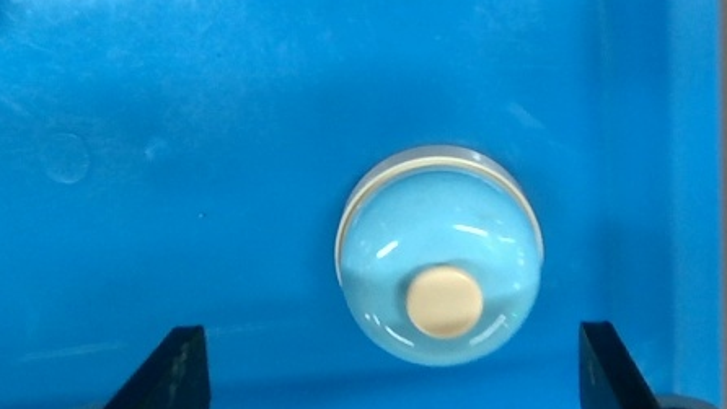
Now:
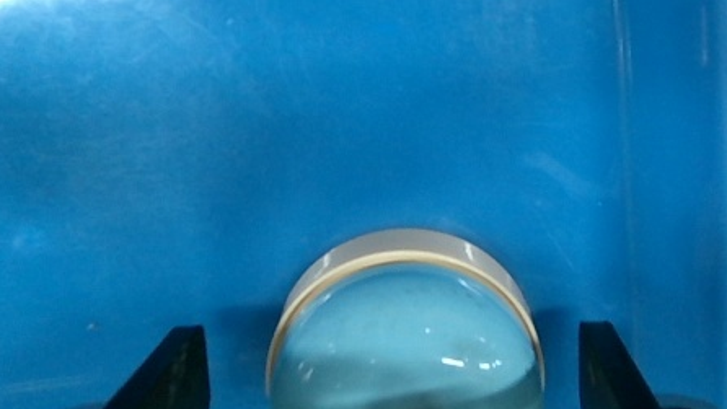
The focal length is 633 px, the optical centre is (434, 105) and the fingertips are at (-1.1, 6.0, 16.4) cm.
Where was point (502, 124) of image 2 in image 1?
[512, 68]
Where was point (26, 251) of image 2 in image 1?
[156, 157]
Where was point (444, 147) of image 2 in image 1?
[468, 84]
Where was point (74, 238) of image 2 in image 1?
[191, 148]
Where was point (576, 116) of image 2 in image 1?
[568, 62]
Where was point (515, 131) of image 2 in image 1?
[522, 74]
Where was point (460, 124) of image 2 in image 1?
[481, 67]
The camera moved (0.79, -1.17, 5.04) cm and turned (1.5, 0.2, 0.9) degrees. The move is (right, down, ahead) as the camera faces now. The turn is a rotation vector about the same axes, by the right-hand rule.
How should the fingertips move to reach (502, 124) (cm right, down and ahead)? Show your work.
Same point in image 1: (512, 68)
Lens distortion: small
Without the rotation = (512, 68) rotated by (-1.5, -0.2, -0.9) degrees = (509, 83)
Parallax in y = 83 - 124 = -41 px
Pixels from centre = 83 - 105 = -22 px
Depth = (focal length * move down - pixels from centre * move ahead) / parallax = (633 * (-1.17) - (-22) * 5.04) / (-41) = (-740.61 - (-110.88)) / (-41) = -629.73 / (-41) = 15.4 cm
Right of the camera = (x - centre x) * depth / focal length = (502 - 434) * 15.4 / 633 = 1.7 cm
Down from the camera = (y - centre y) * depth / focal length = (124 - 105) * 15.4 / 633 = 0.5 cm
From the fingertips = (right, down, depth) - fingertips = (1.7, 0.5, 15.4) - (-1.1, 6.0, 16.4) = (2.8, -5.5, -1.0) cm
Between the fingers? no
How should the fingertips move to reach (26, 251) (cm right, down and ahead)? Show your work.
Same point in image 1: (156, 157)
Lens distortion: small
Without the rotation = (156, 157) rotated by (-1.5, -0.2, -0.9) degrees = (154, 178)
Parallax in x = 154 - 26 = 128 px
Pixels from centre = 154 - 434 = -280 px
Depth = (focal length * move right - pixels from centre * move ahead) / parallax = (633 * 0.79 - (-280) * 5.04) / 128 = (500.07 - (-1411.2)) / 128 = 1911.27 / 128 = 14.9 cm
Right of the camera = (x - centre x) * depth / focal length = (26 - 434) * 14.9 / 633 = -9.6 cm
Down from the camera = (y - centre y) * depth / focal length = (251 - 105) * 14.9 / 633 = 3.4 cm
From the fingertips = (right, down, depth) - fingertips = (-9.6, 3.4, 14.9) - (-1.1, 6.0, 16.4) = (-8.5, -2.6, -1.5) cm
Between the fingers? no
